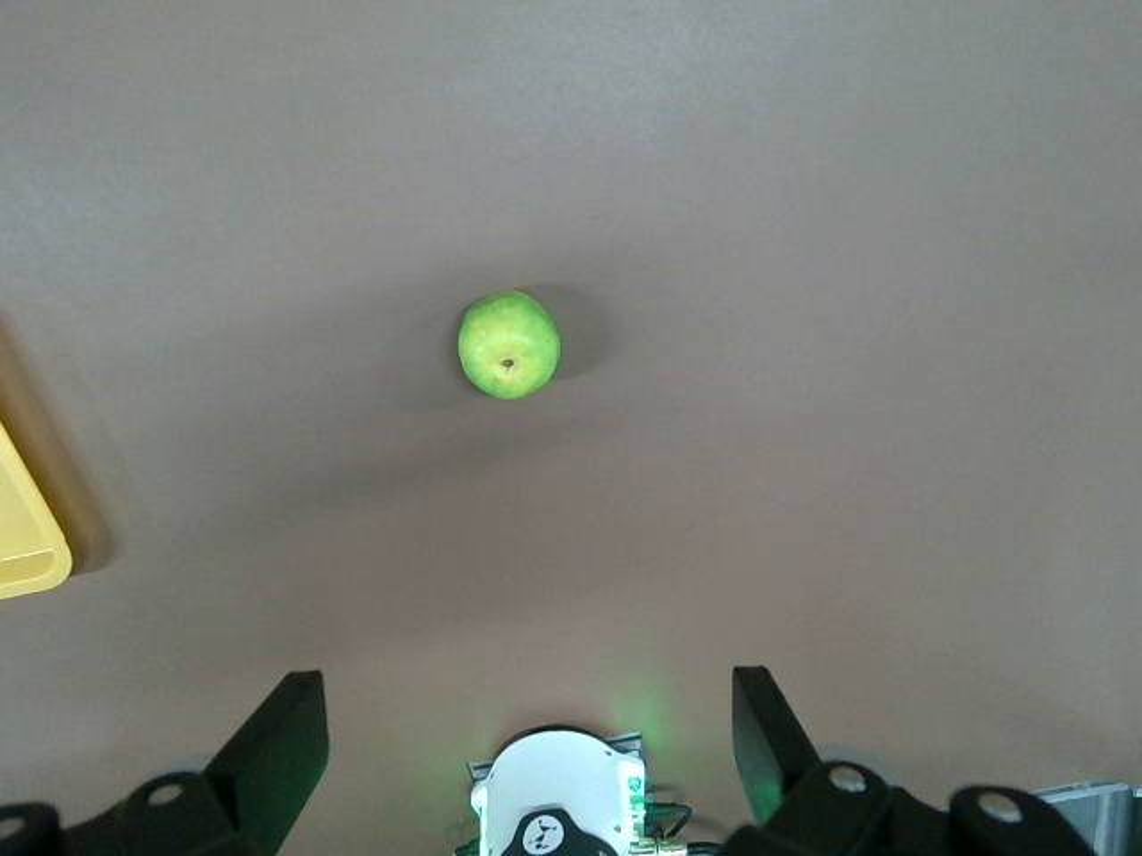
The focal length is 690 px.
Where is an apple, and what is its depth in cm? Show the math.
Position in the image: (509, 337)
Edge pixels: (509, 291), (509, 398)
Apparent size = 398 − 291 = 107 px
Real size ≈ 8.0 cm
Depth = focal length × real size ÷ apparent size = 690 × 8.0 ÷ 107 = 51.6 cm
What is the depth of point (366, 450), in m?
0.594
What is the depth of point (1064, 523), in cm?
64.2
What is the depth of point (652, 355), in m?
0.571
